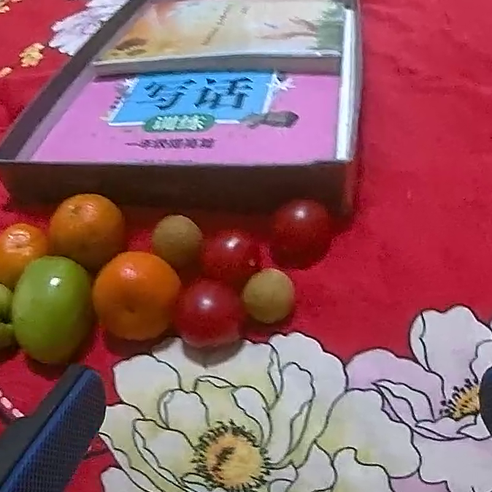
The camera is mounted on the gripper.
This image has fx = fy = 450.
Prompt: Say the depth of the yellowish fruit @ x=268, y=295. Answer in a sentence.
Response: Measured from the camera, the yellowish fruit @ x=268, y=295 is 19.5 centimeters away.

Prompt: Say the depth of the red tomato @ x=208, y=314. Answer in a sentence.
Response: Measured from the camera, the red tomato @ x=208, y=314 is 18.8 centimeters away.

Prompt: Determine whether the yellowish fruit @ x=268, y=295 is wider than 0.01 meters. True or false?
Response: True.

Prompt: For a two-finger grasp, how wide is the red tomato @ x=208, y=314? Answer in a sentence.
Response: The physical width of the red tomato @ x=208, y=314 comes out to 3.0 centimeters.

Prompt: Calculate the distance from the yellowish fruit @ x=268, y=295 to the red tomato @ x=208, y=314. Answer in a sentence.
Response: The actual distance between the yellowish fruit @ x=268, y=295 and the red tomato @ x=208, y=314 is close to 2.8 centimeters.

